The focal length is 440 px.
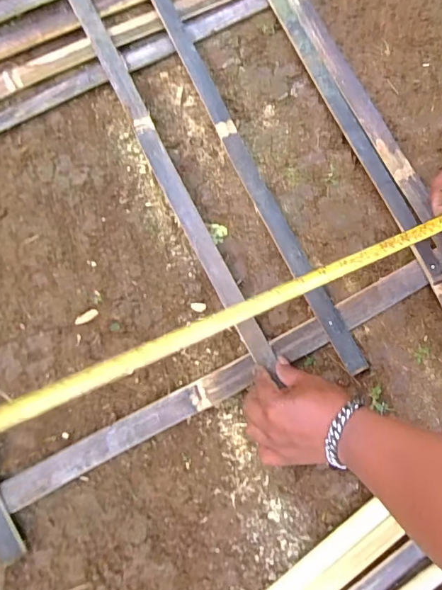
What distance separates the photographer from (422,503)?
0.304 metres

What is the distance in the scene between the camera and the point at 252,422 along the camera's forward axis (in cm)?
49.2

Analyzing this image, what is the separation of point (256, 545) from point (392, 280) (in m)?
0.346

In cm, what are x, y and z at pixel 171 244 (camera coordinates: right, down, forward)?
(-5.0, -7.0, 58.6)

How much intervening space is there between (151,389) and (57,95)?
41.4cm

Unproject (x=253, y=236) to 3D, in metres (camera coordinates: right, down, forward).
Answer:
(0.053, -0.080, 0.565)

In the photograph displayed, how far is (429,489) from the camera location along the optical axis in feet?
1.000

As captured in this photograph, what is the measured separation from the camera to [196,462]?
0.554 metres

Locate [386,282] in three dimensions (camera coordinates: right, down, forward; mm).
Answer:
(216, -19, 518)

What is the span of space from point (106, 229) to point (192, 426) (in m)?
0.272

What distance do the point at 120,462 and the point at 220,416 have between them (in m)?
0.126

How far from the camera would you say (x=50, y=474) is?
577mm

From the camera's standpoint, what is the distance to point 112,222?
60.5cm

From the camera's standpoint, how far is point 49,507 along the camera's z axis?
58.5cm

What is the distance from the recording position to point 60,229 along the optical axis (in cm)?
61.5

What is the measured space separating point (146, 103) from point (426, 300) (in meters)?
0.462

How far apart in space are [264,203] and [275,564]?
41.8 centimetres

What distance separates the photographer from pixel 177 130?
60.9 centimetres
